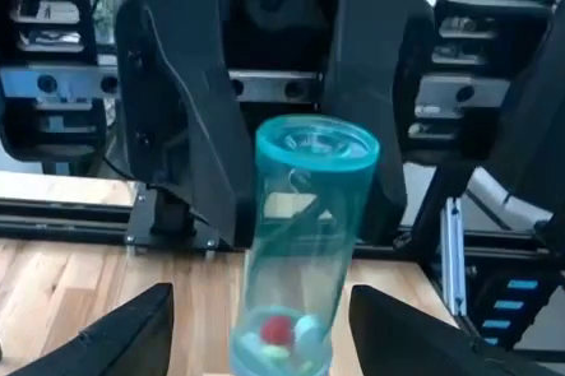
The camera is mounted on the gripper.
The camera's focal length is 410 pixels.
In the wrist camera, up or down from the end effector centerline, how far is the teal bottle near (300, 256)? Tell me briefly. About 2.1 centimetres up.
